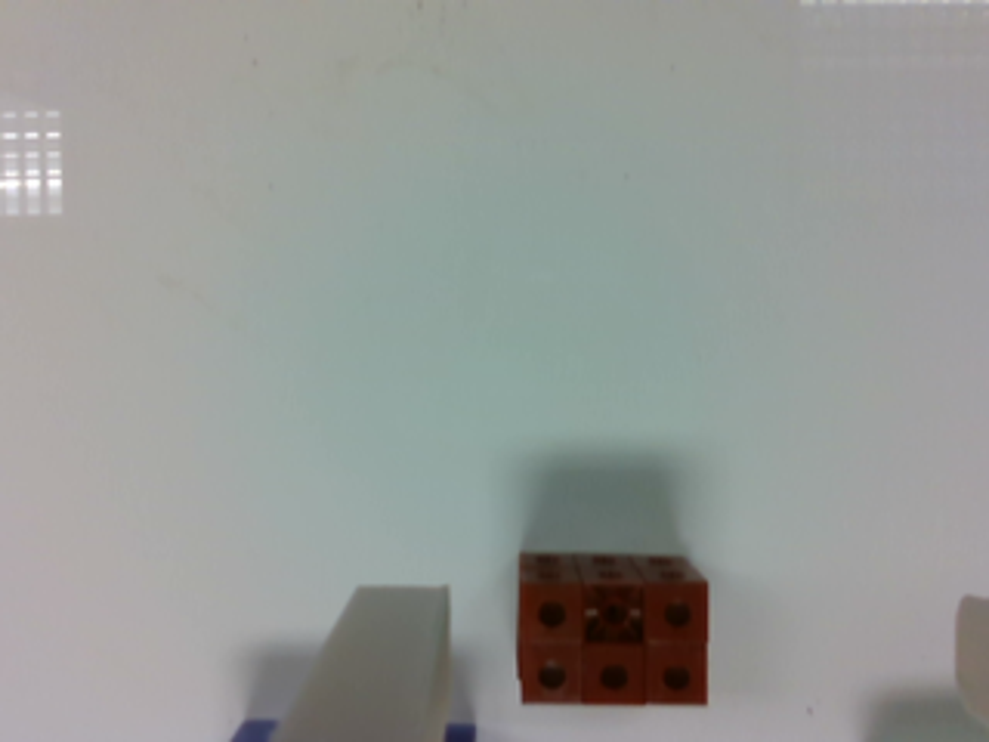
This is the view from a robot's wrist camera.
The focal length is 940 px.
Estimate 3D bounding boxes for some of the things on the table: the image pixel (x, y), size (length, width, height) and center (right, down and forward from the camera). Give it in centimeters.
1. brown cube block: [551, 598]; [2.0, 1.9, 3.7]; [1.7, 7.0, 30.3] cm
2. brown cube block: [675, 604]; [1.9, 1.9, 3.7]; [5.4, 7.0, 30.3] cm
3. brown cube block: [613, 585]; [2.0, 1.7, 3.6]; [3.5, 7.0, 30.4] cm

